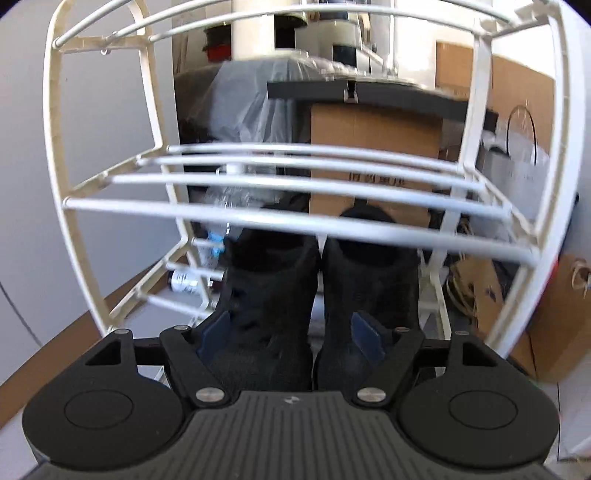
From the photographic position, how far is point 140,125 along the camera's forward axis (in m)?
0.46

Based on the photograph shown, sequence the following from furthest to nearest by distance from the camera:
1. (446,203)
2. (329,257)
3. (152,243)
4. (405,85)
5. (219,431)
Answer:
(152,243), (405,85), (329,257), (446,203), (219,431)

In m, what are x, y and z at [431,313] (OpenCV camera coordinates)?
(0.192, 0.090, 0.338)

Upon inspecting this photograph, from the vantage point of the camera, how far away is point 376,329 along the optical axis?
0.344ft

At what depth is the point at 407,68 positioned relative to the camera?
2.02 metres

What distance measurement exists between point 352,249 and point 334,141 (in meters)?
0.40

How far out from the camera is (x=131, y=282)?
21.98 inches

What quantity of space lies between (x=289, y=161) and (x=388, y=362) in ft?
0.77

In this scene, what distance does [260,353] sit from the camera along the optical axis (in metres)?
0.19

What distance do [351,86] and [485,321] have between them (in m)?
0.48

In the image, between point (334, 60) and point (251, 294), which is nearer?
point (251, 294)

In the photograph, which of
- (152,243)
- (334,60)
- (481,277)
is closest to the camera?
(481,277)

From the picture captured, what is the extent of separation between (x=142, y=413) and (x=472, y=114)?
35.0 centimetres

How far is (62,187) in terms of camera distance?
20.0 centimetres

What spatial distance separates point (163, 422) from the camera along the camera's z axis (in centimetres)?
4.5

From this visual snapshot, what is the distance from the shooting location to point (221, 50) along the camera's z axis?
0.78 m

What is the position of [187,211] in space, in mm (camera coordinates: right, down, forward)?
(-68, -24, 165)

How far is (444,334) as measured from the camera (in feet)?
0.92

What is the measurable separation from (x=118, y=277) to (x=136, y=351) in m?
0.56

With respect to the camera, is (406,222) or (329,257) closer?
(329,257)

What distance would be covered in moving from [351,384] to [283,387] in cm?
4.9

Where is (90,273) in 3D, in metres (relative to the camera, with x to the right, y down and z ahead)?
(-0.238, 0.028, 0.255)
